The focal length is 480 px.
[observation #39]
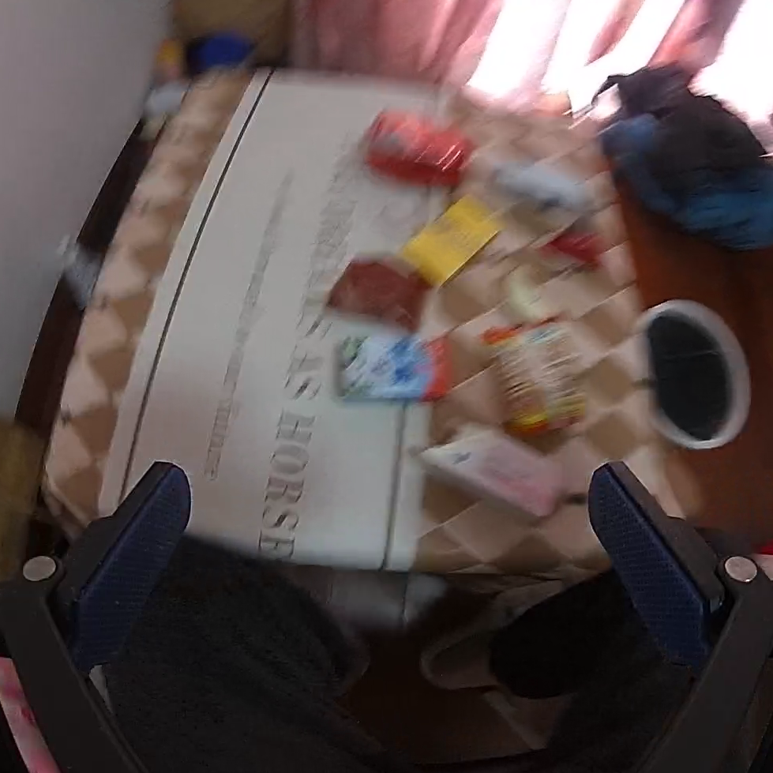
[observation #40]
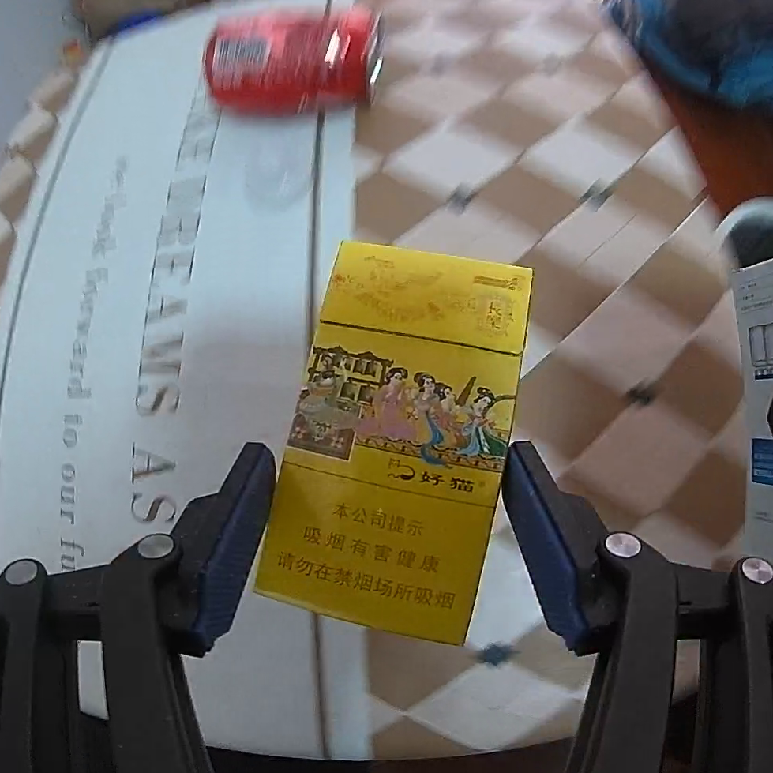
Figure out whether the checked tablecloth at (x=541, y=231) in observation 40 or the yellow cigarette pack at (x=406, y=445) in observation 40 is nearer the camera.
The yellow cigarette pack is closer to the camera.
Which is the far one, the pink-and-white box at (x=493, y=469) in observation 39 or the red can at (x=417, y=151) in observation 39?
It's the red can.
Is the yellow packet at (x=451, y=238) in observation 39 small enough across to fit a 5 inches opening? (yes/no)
yes
